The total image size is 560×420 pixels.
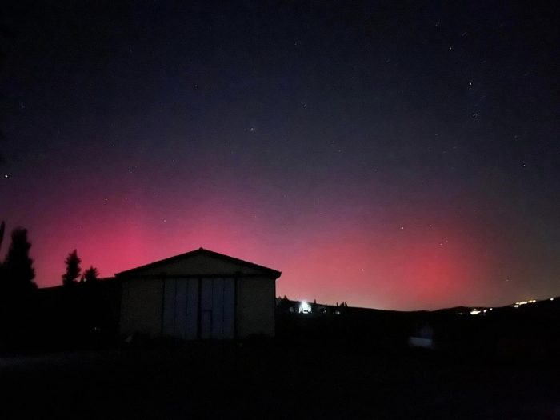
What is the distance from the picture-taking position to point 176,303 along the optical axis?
74.7 feet

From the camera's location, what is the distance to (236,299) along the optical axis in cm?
2267

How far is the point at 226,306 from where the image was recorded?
74.3 ft

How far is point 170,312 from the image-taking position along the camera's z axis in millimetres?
22703

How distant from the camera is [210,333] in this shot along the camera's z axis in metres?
22.6

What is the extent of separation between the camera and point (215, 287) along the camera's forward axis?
22.9m

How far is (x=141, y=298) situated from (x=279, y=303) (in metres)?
12.6

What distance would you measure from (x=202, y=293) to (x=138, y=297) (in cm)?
288

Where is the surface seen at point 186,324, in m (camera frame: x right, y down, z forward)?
(-4.20, 5.11, 22.70)

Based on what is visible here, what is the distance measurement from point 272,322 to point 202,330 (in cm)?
316

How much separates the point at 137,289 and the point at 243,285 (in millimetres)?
4838

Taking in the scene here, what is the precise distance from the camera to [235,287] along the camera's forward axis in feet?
74.8

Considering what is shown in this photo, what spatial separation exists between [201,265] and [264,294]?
3174 mm

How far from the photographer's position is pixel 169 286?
23.0m

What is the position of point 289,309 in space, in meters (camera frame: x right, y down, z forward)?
(0.61, 6.57, 33.69)

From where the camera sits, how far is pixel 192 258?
76.4ft

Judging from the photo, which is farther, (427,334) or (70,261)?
(70,261)

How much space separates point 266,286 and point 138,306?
5.83 m

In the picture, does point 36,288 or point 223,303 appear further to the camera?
point 36,288

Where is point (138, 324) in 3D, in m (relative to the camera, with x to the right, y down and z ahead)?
(-6.32, 5.09, 22.62)
